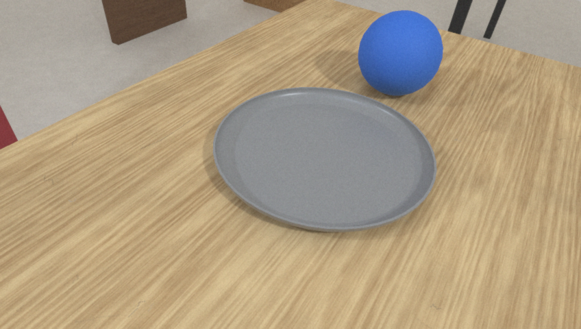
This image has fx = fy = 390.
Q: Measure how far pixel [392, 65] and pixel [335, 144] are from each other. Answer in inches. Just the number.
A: 3.1
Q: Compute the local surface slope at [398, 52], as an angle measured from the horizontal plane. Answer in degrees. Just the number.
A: 64
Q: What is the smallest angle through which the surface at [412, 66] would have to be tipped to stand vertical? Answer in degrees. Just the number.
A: 12
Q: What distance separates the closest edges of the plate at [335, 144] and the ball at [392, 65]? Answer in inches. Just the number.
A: 0.6
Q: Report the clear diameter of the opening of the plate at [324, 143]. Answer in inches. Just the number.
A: 5.6
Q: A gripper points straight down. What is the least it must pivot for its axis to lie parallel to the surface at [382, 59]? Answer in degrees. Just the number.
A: 13
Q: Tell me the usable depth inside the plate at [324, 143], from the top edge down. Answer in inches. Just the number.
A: 0.3
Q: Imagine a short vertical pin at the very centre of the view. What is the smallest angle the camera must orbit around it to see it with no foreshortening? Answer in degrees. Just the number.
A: 41
